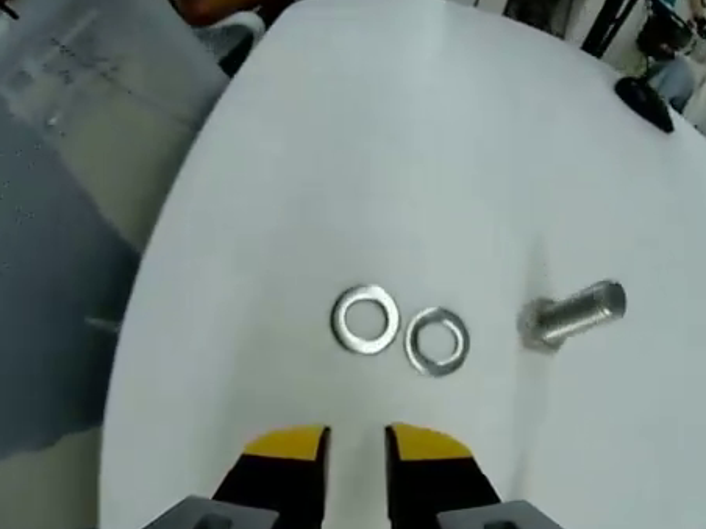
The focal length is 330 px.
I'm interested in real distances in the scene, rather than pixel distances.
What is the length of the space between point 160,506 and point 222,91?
12.01 inches

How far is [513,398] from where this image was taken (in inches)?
6.09

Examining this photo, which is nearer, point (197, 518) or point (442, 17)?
point (197, 518)

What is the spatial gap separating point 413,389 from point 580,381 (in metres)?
0.108

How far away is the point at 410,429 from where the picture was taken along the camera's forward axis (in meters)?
0.095

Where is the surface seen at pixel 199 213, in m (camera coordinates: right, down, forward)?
(-0.095, -0.033, 0.189)

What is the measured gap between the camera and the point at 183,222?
0.612 feet

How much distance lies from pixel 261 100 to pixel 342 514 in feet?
0.904

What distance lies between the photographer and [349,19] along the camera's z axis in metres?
0.276

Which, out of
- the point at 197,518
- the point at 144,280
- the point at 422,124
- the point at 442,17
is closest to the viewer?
the point at 197,518

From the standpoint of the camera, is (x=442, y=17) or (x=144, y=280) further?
(x=442, y=17)

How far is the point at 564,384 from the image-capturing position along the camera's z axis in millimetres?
157

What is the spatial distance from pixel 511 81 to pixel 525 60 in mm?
64

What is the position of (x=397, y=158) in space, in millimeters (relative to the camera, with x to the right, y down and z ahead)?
(29, -69, 206)

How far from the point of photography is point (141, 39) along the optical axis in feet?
0.521

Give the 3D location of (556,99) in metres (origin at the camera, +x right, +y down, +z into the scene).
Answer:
(0.198, -0.164, 0.249)

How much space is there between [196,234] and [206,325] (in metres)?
0.057

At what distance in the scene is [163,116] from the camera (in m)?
0.204

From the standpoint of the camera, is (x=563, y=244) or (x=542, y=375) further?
(x=563, y=244)

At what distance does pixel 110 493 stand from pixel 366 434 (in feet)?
0.542

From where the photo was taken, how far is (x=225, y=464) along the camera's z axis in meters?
0.138

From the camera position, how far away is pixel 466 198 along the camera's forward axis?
19.8 cm

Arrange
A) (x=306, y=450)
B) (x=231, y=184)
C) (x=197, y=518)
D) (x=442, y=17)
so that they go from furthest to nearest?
(x=442, y=17), (x=231, y=184), (x=306, y=450), (x=197, y=518)
